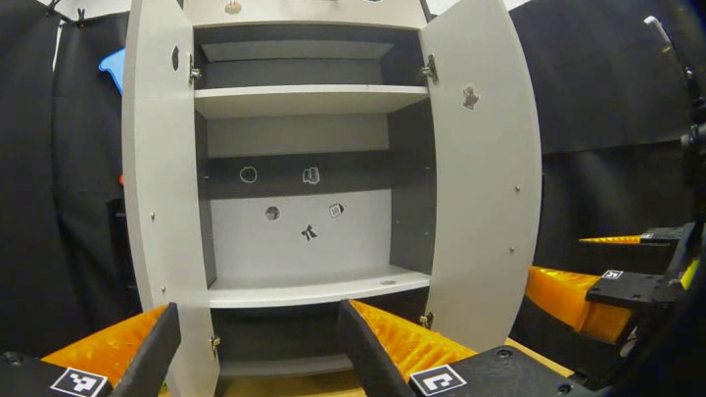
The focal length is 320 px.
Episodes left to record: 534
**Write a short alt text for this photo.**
An open pale cabinet with mostly bare shelves and small stickers, seen past black and orange gripper fingers.

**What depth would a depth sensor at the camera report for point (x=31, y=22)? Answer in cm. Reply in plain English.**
Seen from the camera, point (x=31, y=22) lies at a depth of 42.8 cm.

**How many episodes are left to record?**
There are 534 episodes left to record.

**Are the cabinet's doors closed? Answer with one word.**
No

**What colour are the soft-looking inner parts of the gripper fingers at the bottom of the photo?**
They are orange.

